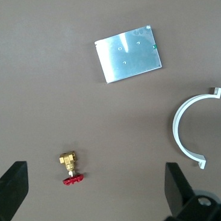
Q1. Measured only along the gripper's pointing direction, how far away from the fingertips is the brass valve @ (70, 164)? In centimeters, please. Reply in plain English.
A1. For the fingertips to be even with the brass valve @ (70, 164), the arm must advance 39.8cm.

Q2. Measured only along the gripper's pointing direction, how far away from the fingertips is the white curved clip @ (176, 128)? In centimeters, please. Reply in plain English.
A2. For the fingertips to be even with the white curved clip @ (176, 128), the arm must advance 38.4cm.

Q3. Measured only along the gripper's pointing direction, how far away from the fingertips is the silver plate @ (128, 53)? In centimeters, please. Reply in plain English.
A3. For the fingertips to be even with the silver plate @ (128, 53), the arm must advance 37.2cm.

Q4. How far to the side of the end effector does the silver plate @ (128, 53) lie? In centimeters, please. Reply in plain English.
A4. To line the gripper up with the silver plate @ (128, 53), it needs to move 4.8cm to the right.

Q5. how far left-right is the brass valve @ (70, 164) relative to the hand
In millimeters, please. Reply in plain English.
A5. The side-to-side move that centers the gripper on the brass valve @ (70, 164) is 91mm to the left.

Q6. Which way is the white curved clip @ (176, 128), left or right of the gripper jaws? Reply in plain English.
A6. Compared with the jaws, the white curved clip @ (176, 128) is off to the right.

